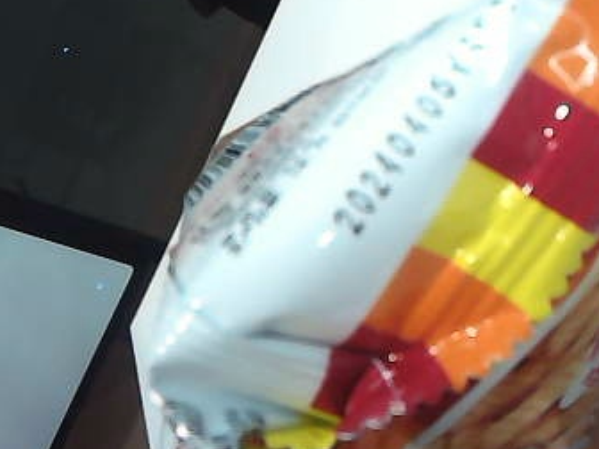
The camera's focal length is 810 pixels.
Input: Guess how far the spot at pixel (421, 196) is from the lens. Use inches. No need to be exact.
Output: 3 inches or so.
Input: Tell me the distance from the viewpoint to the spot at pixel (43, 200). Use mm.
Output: Depth: 1079 millimetres.
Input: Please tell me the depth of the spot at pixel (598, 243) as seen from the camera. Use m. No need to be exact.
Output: Roughly 0.09 metres from the viewpoint.
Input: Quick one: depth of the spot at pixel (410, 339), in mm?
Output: Estimated at 89 millimetres.
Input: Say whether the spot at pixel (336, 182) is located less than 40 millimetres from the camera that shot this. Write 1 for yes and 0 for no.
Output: 0
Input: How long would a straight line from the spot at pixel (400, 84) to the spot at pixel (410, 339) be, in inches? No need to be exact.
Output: I get 1 inch.
